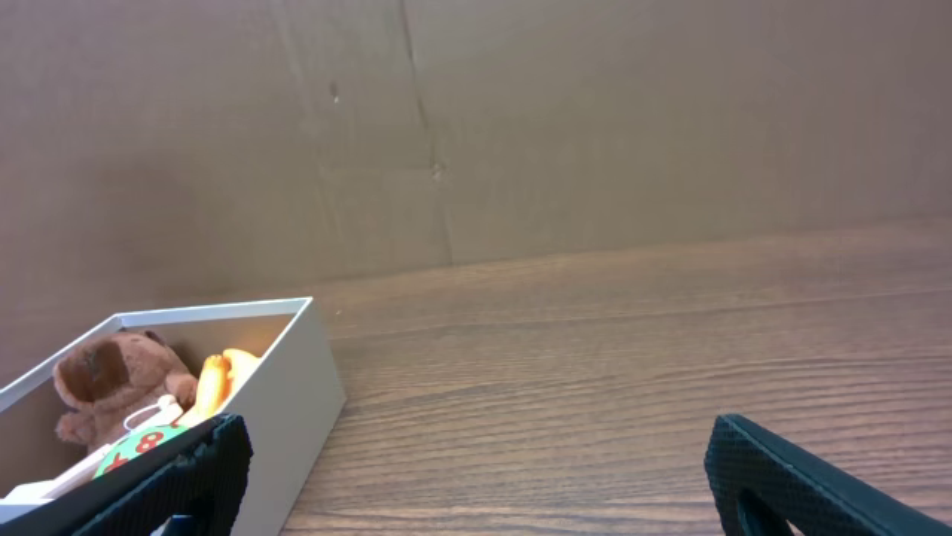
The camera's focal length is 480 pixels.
Operator: What's the approach distance from the fingertips to the yellow-orange toy? Round it.
Robot: 24 centimetres in the pointing direction.
Operator: Q: how far are the fingertips from the brown plush animal? Round it.
Robot: The gap is 36 centimetres.
Operator: Does the yellow-orange toy lie left or right of the jaws?
Robot: It's left for the yellow-orange toy.
